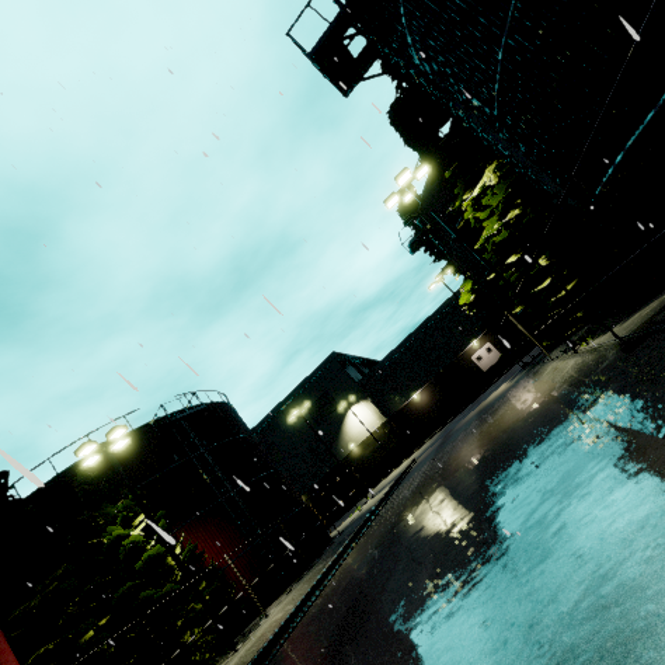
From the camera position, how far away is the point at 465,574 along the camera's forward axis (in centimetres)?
591

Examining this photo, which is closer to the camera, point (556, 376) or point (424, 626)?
point (424, 626)

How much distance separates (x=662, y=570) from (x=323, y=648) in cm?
709

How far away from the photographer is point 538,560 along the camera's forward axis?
4616 mm

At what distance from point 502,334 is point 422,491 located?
43248mm

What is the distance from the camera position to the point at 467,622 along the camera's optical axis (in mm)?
4640

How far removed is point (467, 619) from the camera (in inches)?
185

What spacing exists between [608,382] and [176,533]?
74.1 feet

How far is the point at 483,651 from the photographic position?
3916 millimetres

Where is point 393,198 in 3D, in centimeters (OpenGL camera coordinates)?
(276, 592, -1982)

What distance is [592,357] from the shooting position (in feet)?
41.4

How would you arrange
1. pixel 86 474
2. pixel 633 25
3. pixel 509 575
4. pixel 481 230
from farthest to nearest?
pixel 481 230
pixel 86 474
pixel 633 25
pixel 509 575

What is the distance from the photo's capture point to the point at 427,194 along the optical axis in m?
27.5

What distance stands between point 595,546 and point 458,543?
12.4ft

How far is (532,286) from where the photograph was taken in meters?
19.5

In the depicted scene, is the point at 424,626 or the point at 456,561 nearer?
the point at 424,626

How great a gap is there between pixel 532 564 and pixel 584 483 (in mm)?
1428

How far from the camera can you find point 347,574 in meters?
13.6

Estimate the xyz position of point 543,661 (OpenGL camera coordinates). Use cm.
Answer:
(154, -239, -317)

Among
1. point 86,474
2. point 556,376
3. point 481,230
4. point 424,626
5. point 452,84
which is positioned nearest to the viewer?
point 424,626

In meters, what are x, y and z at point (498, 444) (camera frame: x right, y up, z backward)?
(4.91, -3.27, -12.95)

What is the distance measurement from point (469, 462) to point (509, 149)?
933 cm

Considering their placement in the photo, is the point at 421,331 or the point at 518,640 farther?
the point at 421,331
